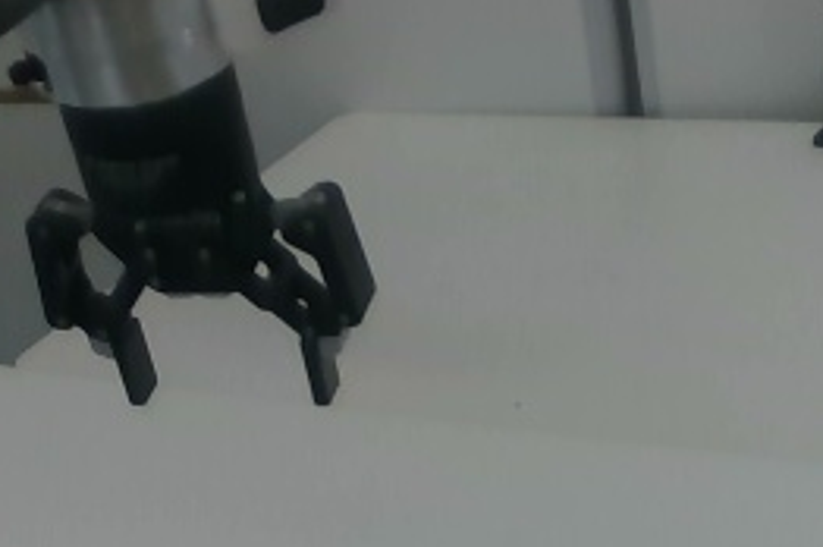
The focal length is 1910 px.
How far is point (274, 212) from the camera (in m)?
0.82
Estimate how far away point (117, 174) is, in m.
0.79
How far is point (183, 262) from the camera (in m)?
0.84
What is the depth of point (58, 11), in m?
0.73
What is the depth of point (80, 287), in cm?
88.4
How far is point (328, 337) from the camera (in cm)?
85.4
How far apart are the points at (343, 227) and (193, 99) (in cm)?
8.9
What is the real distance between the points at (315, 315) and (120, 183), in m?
0.11
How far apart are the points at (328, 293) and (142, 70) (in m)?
0.13
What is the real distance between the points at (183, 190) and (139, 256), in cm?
5.4
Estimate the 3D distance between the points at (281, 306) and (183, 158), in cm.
8.8
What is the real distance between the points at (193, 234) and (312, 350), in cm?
7.4
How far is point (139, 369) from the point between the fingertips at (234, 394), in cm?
4.6
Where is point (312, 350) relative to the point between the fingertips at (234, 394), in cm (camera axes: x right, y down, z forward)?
4.0, -1.7, -4.0
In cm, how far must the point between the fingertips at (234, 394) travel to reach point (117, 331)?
6.2
